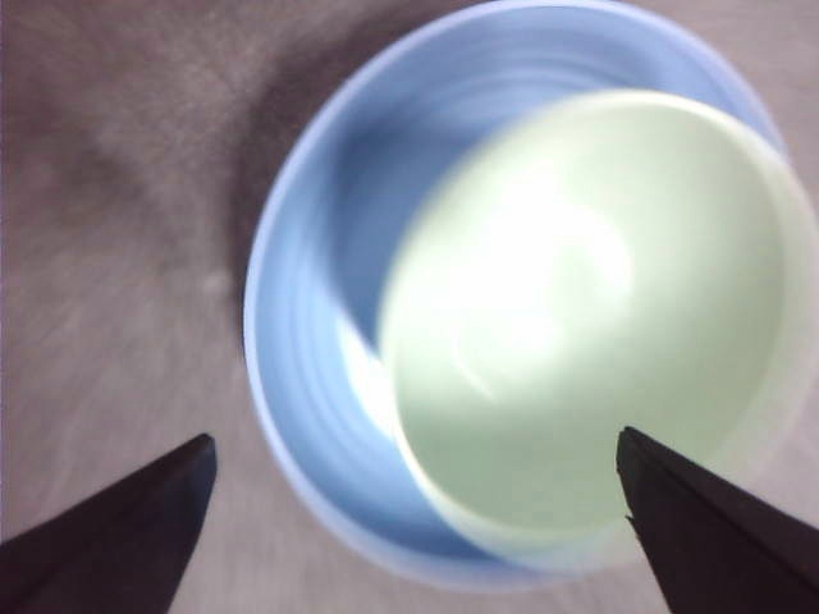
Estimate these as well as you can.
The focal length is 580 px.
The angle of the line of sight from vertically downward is 19 deg.
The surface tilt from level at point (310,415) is 30 deg.
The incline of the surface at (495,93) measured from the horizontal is 14 deg.
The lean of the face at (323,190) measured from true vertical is 59 deg.
